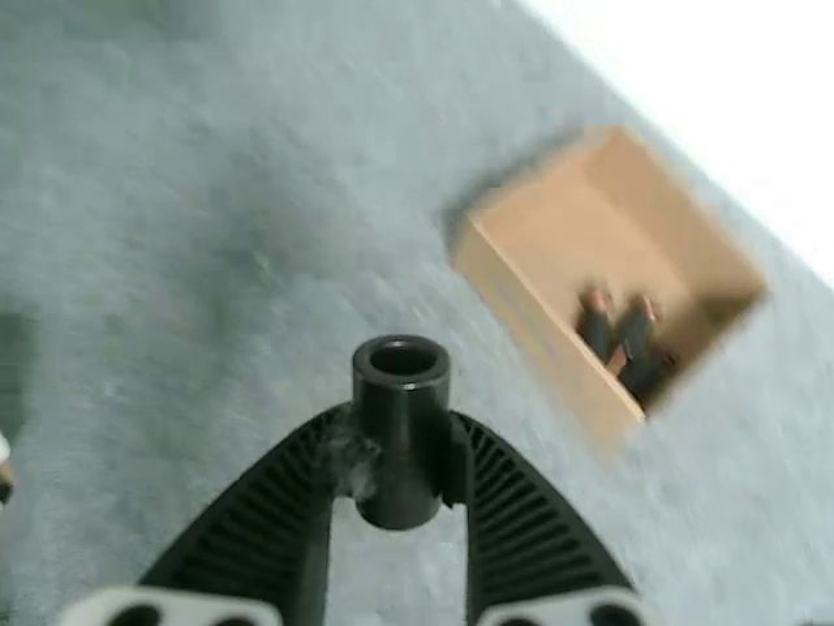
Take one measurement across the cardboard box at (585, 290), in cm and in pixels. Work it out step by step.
Real size ≈ 15.8 cm
Edges: (522, 347), (689, 197)
Size in the image = √((689 − 522)² + (347 − 197)²) = 224 px
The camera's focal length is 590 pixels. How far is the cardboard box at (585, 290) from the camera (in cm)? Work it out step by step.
Depth = focal length × real size ÷ size in the image = 590 × 15.8 ÷ 224 = 41.6 cm
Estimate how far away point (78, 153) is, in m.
0.357
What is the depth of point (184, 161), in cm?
37.2
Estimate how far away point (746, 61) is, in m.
0.432
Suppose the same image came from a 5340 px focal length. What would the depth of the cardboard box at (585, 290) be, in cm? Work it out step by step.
Depth = focal length × real size ÷ size in the image = 5340 × 15.8 ÷ 224 = 376.7 cm
